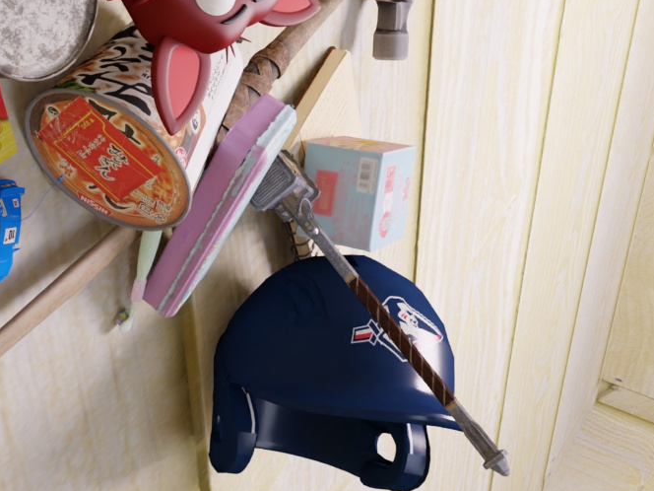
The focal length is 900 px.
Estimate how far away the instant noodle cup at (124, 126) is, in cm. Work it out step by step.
Edges: (231, 45), (157, 230)
True size parallel to the image plane ≈ 13.6 cm
Size in pixels = √((231 − 157)² + (230 − 45)²) = 199 px
Depth = focal length × true size ÷ size in pixels = 900 × 13.6 ÷ 199 = 61.5 cm
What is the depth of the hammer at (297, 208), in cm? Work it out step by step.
Edges: (266, 173), (509, 475)
True size parallel to the image plane ≈ 31.1 cm
Size in pixels = √((509 − 266)² + (475 − 173)²) = 388 px
Depth = focal length × true size ÷ size in pixels = 900 × 31.1 ÷ 388 = 72.1 cm
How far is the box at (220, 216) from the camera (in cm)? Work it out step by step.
Edges: (280, 100), (154, 310)
True size parallel to the image plane ≈ 18.8 cm
Size in pixels = √((280 − 154)² + (310 − 100)²) = 245 px
Depth = focal length × true size ÷ size in pixels = 900 × 18.8 ÷ 245 = 69.1 cm
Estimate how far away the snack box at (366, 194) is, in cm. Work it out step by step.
Edges: (361, 138), (361, 250)
True size parallel to the image plane ≈ 10.7 cm
Size in pixels = 250 − 138 = 112 px
Depth = focal length × true size ÷ size in pixels = 900 × 10.7 ÷ 112 = 86.0 cm
